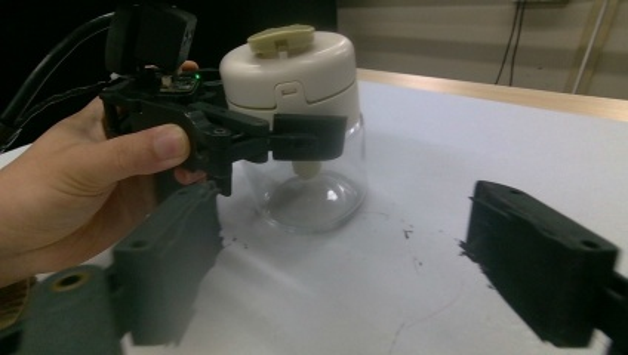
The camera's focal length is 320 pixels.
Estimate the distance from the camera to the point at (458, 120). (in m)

0.319 m.

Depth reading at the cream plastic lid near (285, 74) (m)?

0.156 m.

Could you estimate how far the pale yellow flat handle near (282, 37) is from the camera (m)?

0.154 m.

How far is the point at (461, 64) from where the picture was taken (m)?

1.369 m.

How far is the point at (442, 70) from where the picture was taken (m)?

1.434 m.

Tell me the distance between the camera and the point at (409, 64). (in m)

1.516 m.

